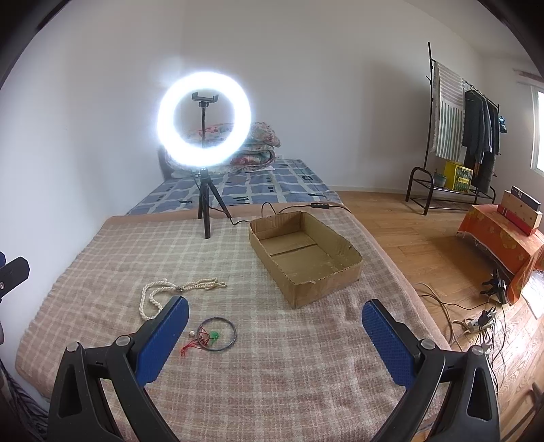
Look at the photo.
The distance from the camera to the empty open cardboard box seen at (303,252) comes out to 52.0 cm.
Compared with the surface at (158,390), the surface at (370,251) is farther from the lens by 29.0 cm.
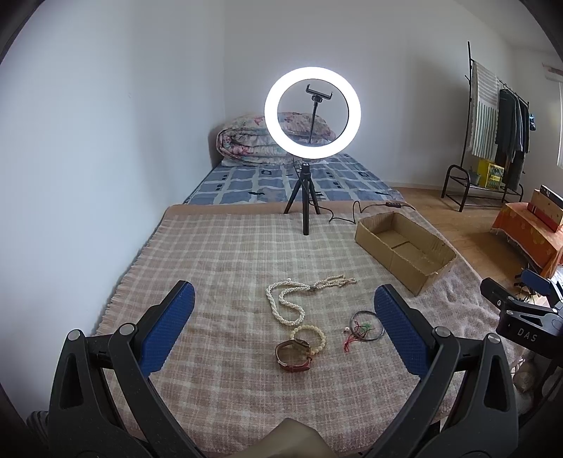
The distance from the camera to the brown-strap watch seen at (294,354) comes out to 31.3 cm.
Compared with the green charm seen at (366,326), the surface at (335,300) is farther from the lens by 5.8 cm.
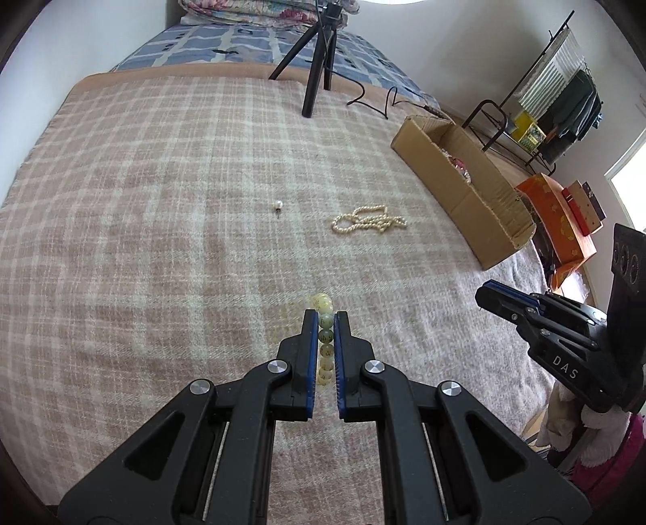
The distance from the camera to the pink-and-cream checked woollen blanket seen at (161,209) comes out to 19.5 cm.
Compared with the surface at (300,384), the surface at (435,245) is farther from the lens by 22.1 cm.
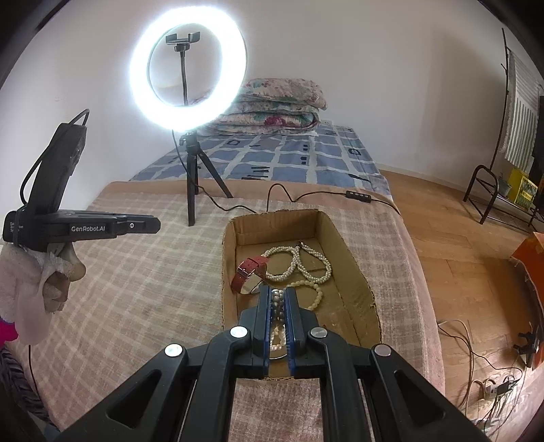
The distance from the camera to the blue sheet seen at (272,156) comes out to 79.8 cm.
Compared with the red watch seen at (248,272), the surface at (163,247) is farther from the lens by 11.7 cm.
